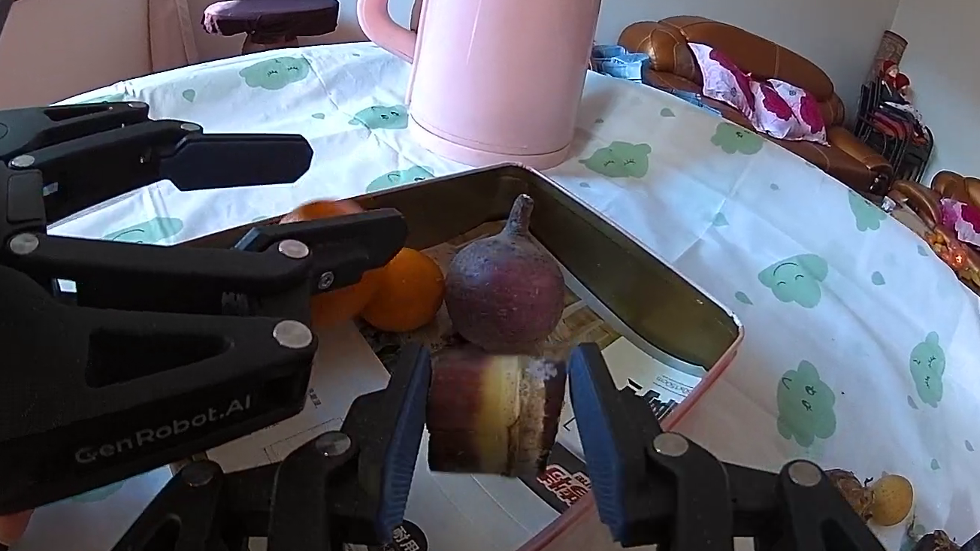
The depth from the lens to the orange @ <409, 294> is eighteen centimetres.
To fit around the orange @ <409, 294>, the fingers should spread three centimetres.
